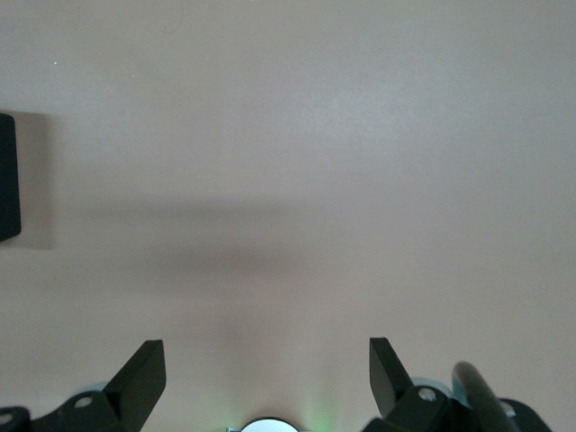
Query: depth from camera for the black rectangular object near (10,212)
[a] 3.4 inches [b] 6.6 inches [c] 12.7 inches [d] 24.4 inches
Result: d
